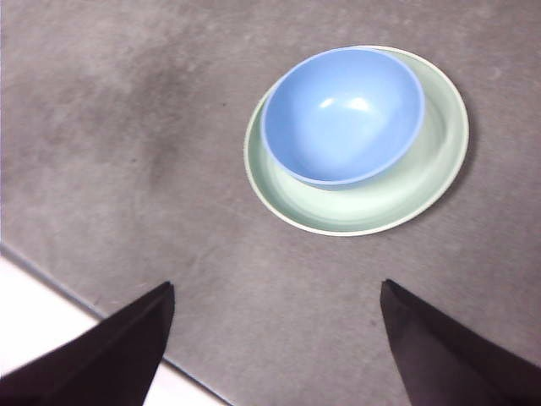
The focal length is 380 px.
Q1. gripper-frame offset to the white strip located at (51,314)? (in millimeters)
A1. left by 231, down by 176, forward by 219

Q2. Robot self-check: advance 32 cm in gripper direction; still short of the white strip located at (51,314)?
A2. no

